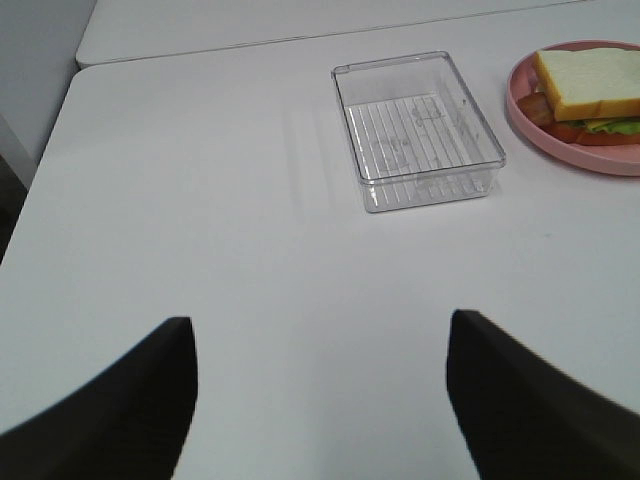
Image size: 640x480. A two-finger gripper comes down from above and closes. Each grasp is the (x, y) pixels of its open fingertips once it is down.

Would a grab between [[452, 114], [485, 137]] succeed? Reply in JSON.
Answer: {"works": false, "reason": "finger_hits_object"}

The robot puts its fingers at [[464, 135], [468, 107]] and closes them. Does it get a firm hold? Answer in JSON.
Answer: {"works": false, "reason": "finger_hits_object"}

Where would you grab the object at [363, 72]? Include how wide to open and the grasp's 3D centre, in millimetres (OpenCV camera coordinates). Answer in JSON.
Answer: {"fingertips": [[446, 129], [490, 121]], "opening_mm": 49, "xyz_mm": [157, -97, 518]}

